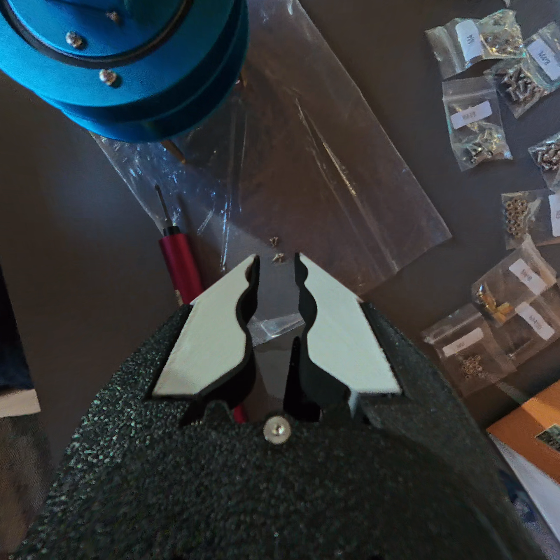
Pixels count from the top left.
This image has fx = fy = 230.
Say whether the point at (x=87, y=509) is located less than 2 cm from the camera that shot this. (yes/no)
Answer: No
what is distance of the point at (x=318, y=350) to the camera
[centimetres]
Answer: 7.5 cm
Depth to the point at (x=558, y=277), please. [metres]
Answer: 0.175 m
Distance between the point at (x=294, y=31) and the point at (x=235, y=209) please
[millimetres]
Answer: 133 mm
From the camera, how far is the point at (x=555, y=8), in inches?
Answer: 6.5 in
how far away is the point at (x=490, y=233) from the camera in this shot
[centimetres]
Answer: 17.3 cm
